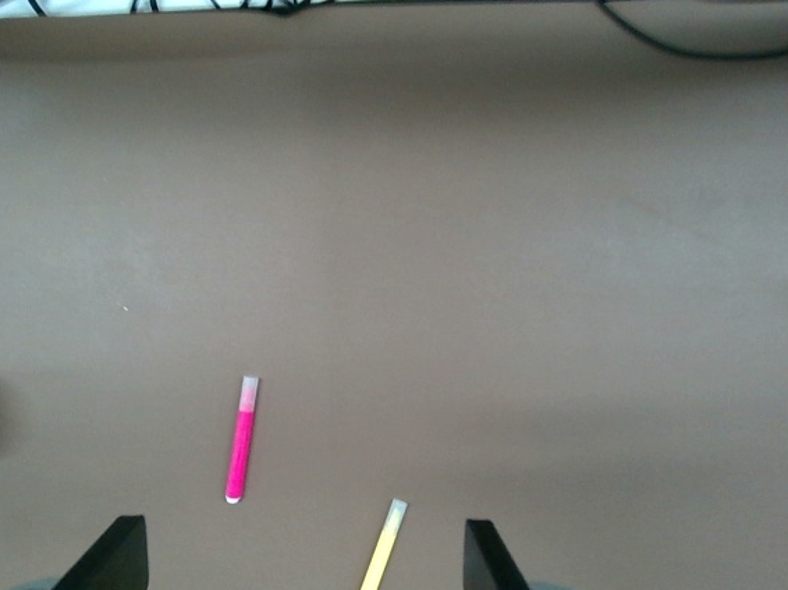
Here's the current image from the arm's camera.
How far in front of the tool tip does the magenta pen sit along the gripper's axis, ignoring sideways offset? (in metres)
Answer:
Only counting the approach direction, the magenta pen is forward of the fingertip plane by 0.385 m.
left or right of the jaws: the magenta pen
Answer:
Horizontally, the magenta pen is offset from the gripper to the left.
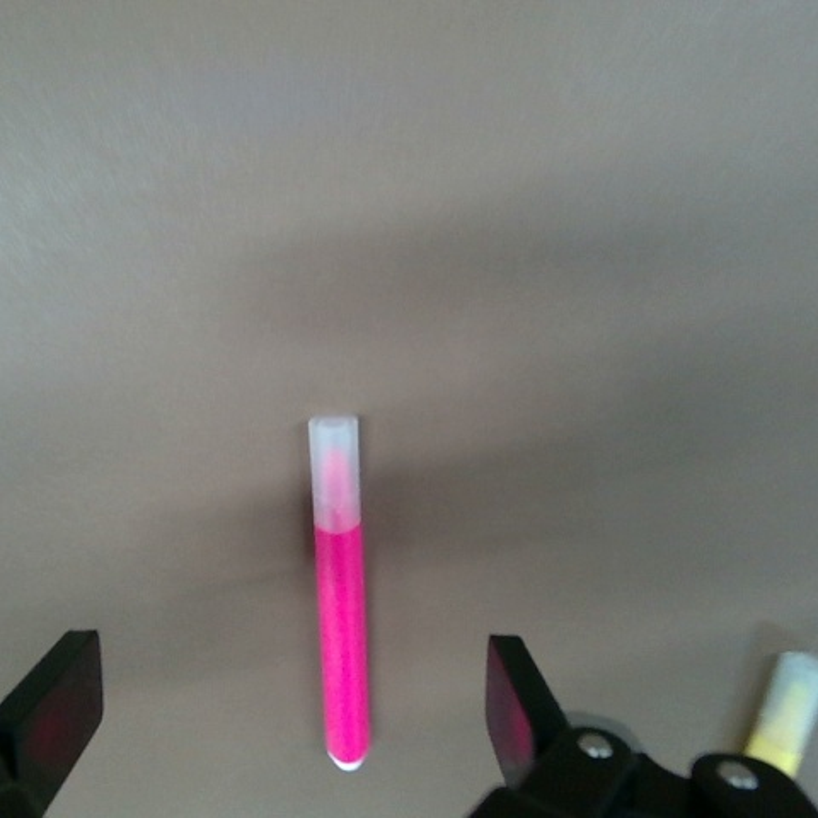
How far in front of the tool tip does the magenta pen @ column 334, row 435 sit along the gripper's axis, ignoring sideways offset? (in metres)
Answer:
Only counting the approach direction, the magenta pen is forward of the fingertip plane by 0.052 m.
